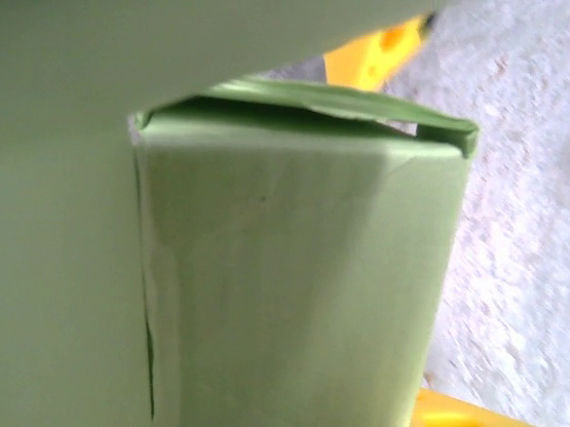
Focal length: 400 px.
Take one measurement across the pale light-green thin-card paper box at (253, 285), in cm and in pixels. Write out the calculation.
True span ≈ 3.9 cm
Opposite edges: (146, 285), (441, 285)
Span in the image = 441 − 146 = 295 px
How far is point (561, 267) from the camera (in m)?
0.163
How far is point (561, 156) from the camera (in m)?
0.174
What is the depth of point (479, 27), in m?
0.204
